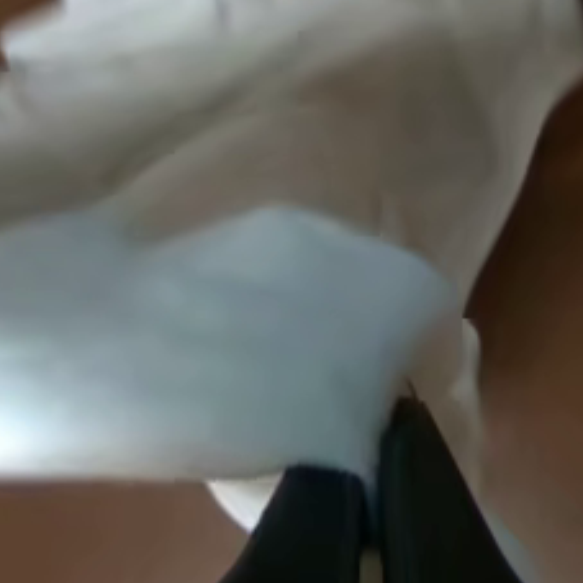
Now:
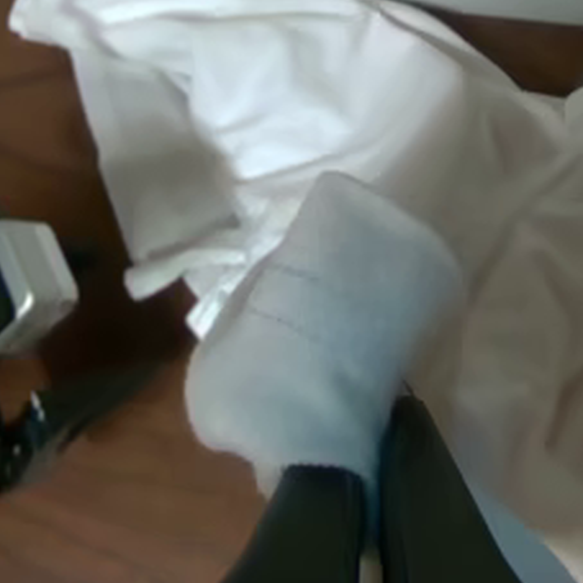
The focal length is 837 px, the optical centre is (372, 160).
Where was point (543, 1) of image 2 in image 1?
out of view
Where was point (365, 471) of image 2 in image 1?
on the gripper
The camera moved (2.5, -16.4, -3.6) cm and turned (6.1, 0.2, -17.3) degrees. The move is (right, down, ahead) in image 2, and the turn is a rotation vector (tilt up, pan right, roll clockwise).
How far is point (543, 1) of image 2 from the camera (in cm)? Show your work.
In image 1: out of view, so can't triangulate
Estimated depth ≈ 48.6 cm
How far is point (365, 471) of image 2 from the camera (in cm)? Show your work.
In image 1: it moves with the camera, so can't triangulate
Estimated depth ≈ 8.1 cm
